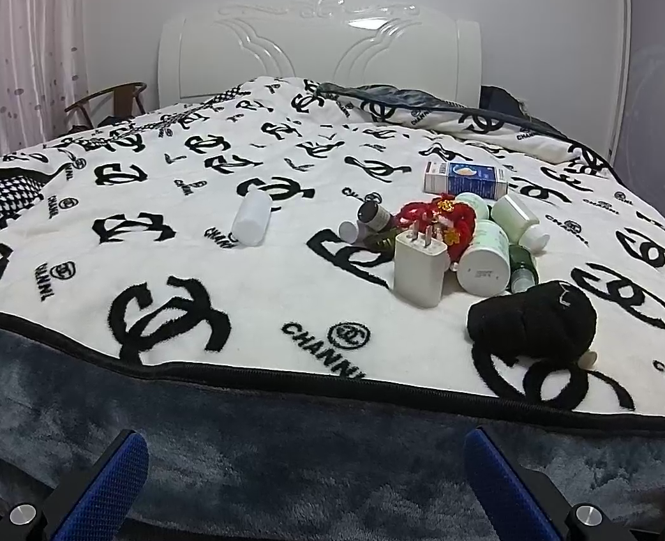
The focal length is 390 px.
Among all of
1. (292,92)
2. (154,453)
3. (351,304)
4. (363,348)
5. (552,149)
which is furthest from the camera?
(292,92)

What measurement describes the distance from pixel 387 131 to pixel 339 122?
0.25 meters

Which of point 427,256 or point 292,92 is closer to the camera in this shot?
point 427,256

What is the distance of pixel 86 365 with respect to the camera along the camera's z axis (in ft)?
0.71

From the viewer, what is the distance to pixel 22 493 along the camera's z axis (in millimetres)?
176

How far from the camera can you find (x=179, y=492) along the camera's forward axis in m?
0.17

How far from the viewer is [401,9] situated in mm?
1786

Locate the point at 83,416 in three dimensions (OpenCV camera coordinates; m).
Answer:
(-0.149, 0.083, 0.188)

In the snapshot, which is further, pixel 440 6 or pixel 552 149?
pixel 440 6

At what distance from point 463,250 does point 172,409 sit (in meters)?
0.25

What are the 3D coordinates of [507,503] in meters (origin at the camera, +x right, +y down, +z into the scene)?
(0.044, 0.054, 0.076)

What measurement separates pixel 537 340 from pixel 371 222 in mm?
189

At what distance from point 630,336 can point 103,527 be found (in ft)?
1.17

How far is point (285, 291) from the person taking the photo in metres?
0.29

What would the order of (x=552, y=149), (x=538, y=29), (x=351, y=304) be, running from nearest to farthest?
1. (x=351, y=304)
2. (x=552, y=149)
3. (x=538, y=29)

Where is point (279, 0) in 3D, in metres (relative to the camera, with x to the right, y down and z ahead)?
(-0.260, -1.513, 1.795)

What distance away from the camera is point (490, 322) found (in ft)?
0.80

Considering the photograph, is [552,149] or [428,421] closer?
[428,421]

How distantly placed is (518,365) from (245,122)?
851 millimetres

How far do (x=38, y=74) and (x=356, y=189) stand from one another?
2004 mm

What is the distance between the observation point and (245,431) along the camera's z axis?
187 millimetres

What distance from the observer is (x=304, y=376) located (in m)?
0.21

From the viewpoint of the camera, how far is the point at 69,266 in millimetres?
300
